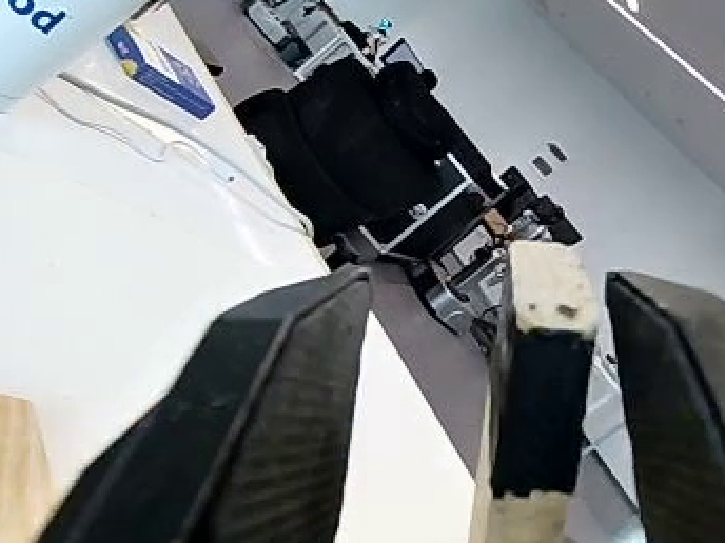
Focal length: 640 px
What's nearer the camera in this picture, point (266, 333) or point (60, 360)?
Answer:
point (266, 333)
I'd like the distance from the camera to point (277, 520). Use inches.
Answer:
2.8
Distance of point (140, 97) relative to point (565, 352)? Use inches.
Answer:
26.1
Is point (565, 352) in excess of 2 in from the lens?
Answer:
Yes
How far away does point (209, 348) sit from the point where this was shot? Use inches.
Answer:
3.0
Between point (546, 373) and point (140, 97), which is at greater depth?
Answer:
point (140, 97)
